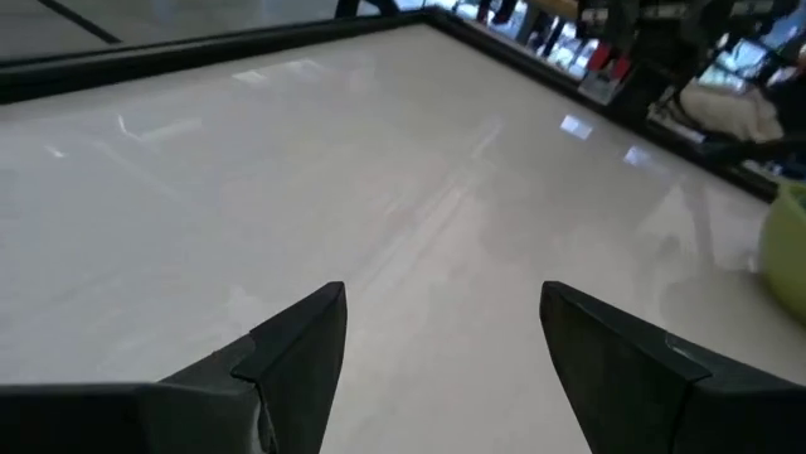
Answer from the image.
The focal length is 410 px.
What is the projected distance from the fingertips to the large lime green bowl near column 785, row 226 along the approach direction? 26.3 centimetres
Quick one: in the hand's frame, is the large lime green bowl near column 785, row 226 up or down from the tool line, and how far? down 7.1 centimetres
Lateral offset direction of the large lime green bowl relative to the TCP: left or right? right
